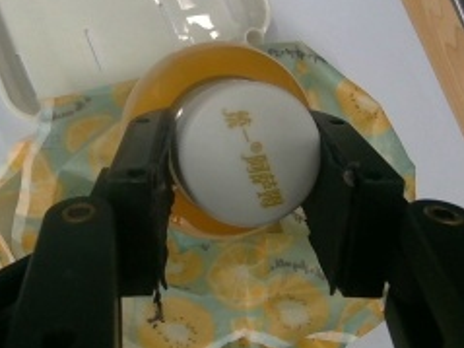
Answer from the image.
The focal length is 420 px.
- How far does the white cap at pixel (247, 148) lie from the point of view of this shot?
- 9.3 cm
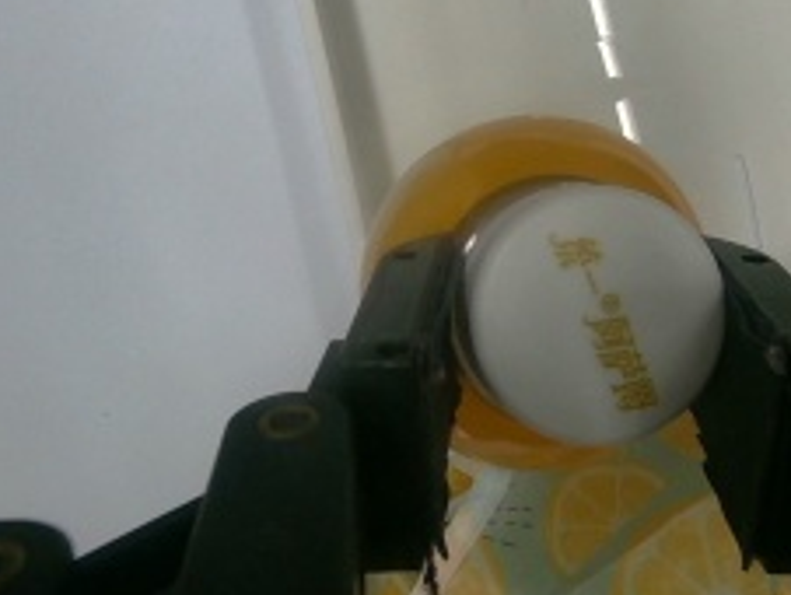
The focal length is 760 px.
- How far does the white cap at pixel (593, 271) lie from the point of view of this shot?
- 9.2 cm
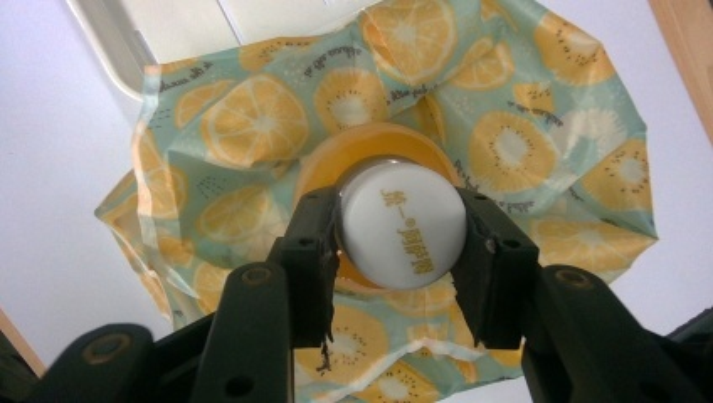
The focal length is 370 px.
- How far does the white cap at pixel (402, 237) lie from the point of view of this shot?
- 9.2 cm
